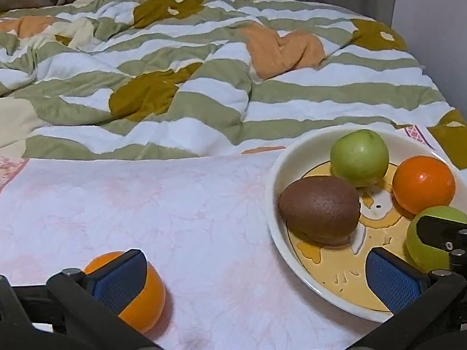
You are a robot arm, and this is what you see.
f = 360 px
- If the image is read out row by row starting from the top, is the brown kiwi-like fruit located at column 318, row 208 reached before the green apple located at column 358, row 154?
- No.
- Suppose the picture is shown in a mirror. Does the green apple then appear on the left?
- Yes.
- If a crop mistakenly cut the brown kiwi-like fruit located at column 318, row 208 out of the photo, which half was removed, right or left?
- Right.
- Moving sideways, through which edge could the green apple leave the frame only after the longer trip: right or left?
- Left.
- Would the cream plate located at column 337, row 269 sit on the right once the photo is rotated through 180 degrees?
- No.
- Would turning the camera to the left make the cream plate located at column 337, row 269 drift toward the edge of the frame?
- Yes.
